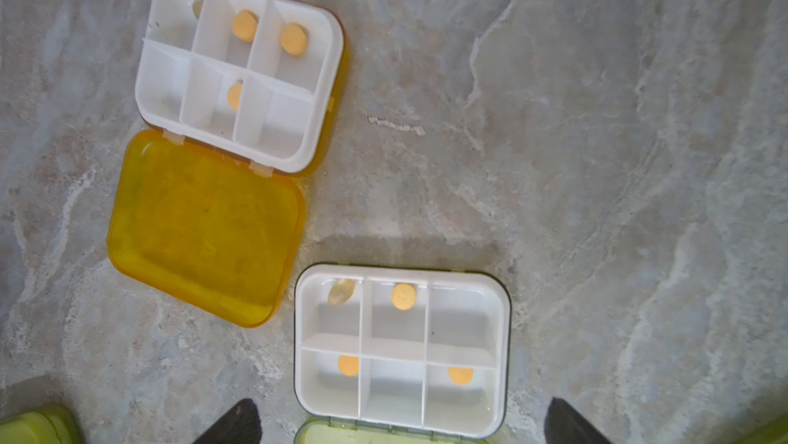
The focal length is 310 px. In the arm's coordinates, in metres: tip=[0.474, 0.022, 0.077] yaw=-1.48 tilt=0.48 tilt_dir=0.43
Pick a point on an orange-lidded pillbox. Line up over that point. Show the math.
Orange-lidded pillbox: pixel (235, 68)
Going straight down, the gripper lands at: (417, 348)
Error right in the picture ~ -0.084 m
Error up in the picture ~ 0.121 m
Picture right, in the arm's axes = (cos(yaw), sin(yaw)) = (cos(-1.48), sin(-1.48)) = (0.091, -0.996)
Picture up, in the arm's axes = (-sin(yaw), cos(yaw)) = (0.996, 0.091)
Move = error right * picture right + error up * picture up = -0.084 * (0.091, -0.996) + 0.121 * (0.996, 0.091) = (0.113, 0.095) m
New position = tip + move = (0.474, 0.022) + (0.113, 0.095) = (0.587, 0.117) m
Distance to move = sqrt(0.113**2 + 0.095**2) = 0.148 m
Lined up before the move (within 0.02 m)? 0.148 >= 0.02, so no
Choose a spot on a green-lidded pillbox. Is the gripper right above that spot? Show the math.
Green-lidded pillbox: pixel (401, 348)
Going straight down, the gripper lands at: (417, 348)
Error right in the picture ~ -0.008 m
Error up in the picture ~ -0.001 m
Picture right, in the arm's axes = (cos(yaw), sin(yaw)) = (cos(-1.48), sin(-1.48)) = (0.091, -0.996)
Picture up, in the arm's axes = (-sin(yaw), cos(yaw)) = (0.996, 0.091)
Move = error right * picture right + error up * picture up = -0.008 * (0.091, -0.996) + (-0.001) * (0.996, 0.091) = (-0.002, 0.008) m
New position = tip + move = (0.474, 0.022) + (-0.002, 0.008) = (0.472, 0.030) m
Distance to move = sqrt((-0.002)**2 + 0.008**2) = 0.008 m
Lined up (within 0.02 m)? 0.008 < 0.02, so yes
